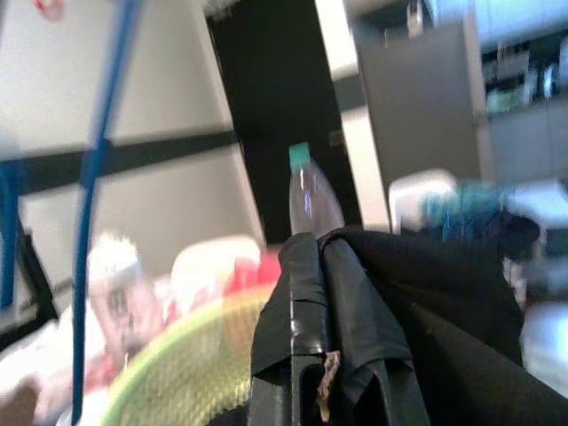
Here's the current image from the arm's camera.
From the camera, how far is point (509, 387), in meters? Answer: 0.083 m
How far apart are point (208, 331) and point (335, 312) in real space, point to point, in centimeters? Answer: 31.2 cm
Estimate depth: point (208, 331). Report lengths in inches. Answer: 13.9 in
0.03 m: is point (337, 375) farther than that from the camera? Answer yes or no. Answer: yes
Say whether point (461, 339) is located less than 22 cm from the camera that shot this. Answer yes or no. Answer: yes
